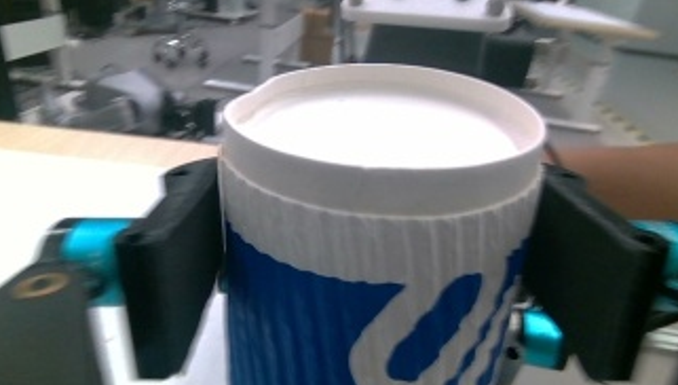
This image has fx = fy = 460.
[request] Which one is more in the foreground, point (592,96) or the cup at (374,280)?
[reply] the cup at (374,280)
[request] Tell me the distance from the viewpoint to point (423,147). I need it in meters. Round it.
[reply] 0.08 meters
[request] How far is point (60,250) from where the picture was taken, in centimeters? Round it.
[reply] 8 centimeters
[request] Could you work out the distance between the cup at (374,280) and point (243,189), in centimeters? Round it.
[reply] 3 centimeters
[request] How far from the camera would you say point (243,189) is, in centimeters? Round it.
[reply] 8 centimeters
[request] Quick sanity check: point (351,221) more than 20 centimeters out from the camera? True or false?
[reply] false
